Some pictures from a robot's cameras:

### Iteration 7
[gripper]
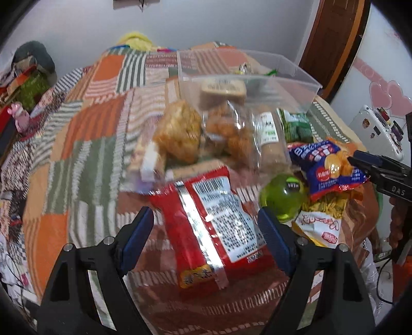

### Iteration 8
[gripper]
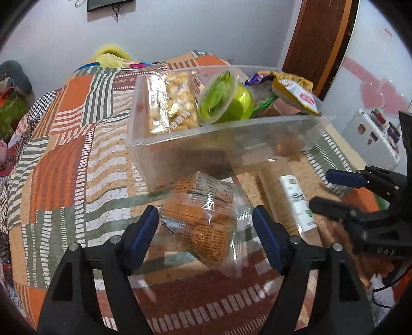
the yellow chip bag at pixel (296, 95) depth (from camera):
145 mm
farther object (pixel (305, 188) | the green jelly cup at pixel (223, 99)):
pixel (305, 188)
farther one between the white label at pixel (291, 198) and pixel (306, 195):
pixel (306, 195)
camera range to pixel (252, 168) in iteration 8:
188 mm
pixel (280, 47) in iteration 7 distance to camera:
1441 mm
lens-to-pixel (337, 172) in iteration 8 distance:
140 mm
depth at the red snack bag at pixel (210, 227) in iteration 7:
123 mm
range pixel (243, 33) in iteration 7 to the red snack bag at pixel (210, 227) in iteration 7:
1902 mm
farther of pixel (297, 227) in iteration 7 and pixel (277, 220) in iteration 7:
pixel (297, 227) in iteration 7
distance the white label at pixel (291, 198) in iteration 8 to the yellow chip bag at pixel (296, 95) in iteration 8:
113 mm
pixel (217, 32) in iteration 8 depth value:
1152 mm
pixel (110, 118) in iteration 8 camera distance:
279 mm
